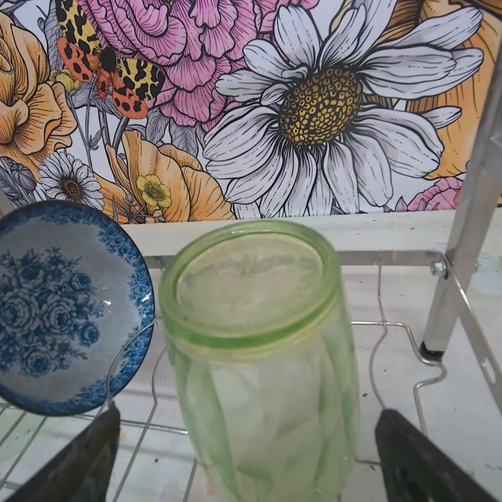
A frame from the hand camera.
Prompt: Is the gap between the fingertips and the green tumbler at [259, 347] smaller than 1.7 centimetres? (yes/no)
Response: no

